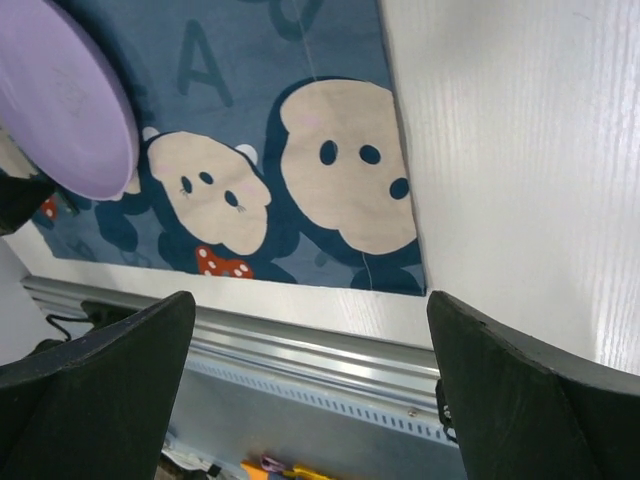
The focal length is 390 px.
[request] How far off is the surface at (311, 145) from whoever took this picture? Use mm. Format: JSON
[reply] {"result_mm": 291}
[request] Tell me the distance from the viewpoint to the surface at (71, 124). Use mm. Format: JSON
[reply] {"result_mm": 397}
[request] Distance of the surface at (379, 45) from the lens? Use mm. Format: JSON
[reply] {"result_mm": 229}
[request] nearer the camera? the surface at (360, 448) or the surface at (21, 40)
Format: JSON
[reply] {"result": "surface at (21, 40)"}
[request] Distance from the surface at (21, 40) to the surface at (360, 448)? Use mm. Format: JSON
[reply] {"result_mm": 607}
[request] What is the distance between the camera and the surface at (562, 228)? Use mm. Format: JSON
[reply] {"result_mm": 249}
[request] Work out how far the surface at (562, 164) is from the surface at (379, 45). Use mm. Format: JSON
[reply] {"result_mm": 128}
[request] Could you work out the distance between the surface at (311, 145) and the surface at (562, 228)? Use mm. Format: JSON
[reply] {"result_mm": 179}
